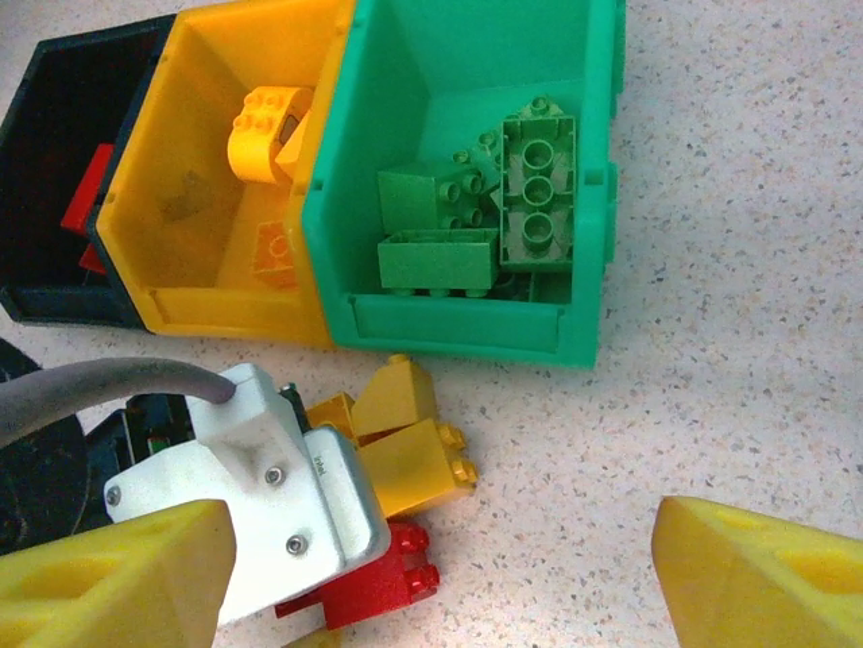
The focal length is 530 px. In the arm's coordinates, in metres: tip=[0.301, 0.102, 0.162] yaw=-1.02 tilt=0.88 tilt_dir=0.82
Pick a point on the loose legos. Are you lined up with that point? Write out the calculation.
Loose legos: pixel (411, 466)
Spot straight below the gripper: (551, 532)
Gap right in the image ≈ -0.051 m
Gap up in the image ≈ 0.026 m
Image right, in the arm's axes = (cos(yaw), sin(yaw)) = (cos(-1.02), sin(-1.02)) = (0.523, -0.852)
Image up, in the arm's axes = (-sin(yaw), cos(yaw)) = (0.852, 0.523)
Move = gap right × image right + gap up × image up = -0.051 × (0.523, -0.852) + 0.026 × (0.852, 0.523) = (-0.005, 0.057) m
Goal = tip + move = (0.301, 0.102) + (-0.005, 0.057) = (0.296, 0.159) m
Length of the move = √((-0.005)² + 0.057²) = 0.057 m
Lined up (within 0.02 m)? 0.057 ≥ 0.02, so no
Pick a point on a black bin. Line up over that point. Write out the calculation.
Black bin: pixel (54, 304)
Spot straight below the gripper: (551, 532)
Gap right in the image ≈ -0.282 m
Gap up in the image ≈ 0.132 m
Image right, in the arm's axes = (cos(yaw), sin(yaw)) = (cos(-1.02), sin(-1.02)) = (0.523, -0.852)
Image up, in the arm's axes = (-sin(yaw), cos(yaw)) = (0.852, 0.523)
Move = gap right × image right + gap up × image up = -0.282 × (0.523, -0.852) + 0.132 × (0.852, 0.523) = (-0.035, 0.309) m
Goal = tip + move = (0.301, 0.102) + (-0.035, 0.309) = (0.266, 0.411) m
Length of the move = √((-0.035)² + 0.309²) = 0.311 m
Lined up before the move (within 0.02 m)? 0.311 ≥ 0.02, so no
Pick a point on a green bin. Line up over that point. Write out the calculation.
Green bin: pixel (445, 331)
Spot straight below the gripper: (551, 532)
Gap right in the image ≈ -0.033 m
Gap up in the image ≈ 0.082 m
Image right, in the arm's axes = (cos(yaw), sin(yaw)) = (cos(-1.02), sin(-1.02)) = (0.523, -0.852)
Image up, in the arm's axes = (-sin(yaw), cos(yaw)) = (0.852, 0.523)
Move = gap right × image right + gap up × image up = -0.033 × (0.523, -0.852) + 0.082 × (0.852, 0.523) = (0.053, 0.071) m
Goal = tip + move = (0.301, 0.102) + (0.053, 0.071) = (0.354, 0.173) m
Length of the move = √(0.053² + 0.071²) = 0.089 m
Lined up before the move (within 0.02 m)? 0.089 ≥ 0.02, so no
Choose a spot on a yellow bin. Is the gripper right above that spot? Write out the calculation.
Yellow bin: pixel (231, 315)
Spot straight below the gripper: (551, 532)
Gap right in the image ≈ -0.147 m
Gap up in the image ≈ 0.105 m
Image right, in the arm's axes = (cos(yaw), sin(yaw)) = (cos(-1.02), sin(-1.02)) = (0.523, -0.852)
Image up, in the arm's axes = (-sin(yaw), cos(yaw)) = (0.852, 0.523)
Move = gap right × image right + gap up × image up = -0.147 × (0.523, -0.852) + 0.105 × (0.852, 0.523) = (0.013, 0.180) m
Goal = tip + move = (0.301, 0.102) + (0.013, 0.180) = (0.314, 0.282) m
Length of the move = √(0.013² + 0.180²) = 0.180 m
Lined up (within 0.02 m)? 0.180 ≥ 0.02, so no
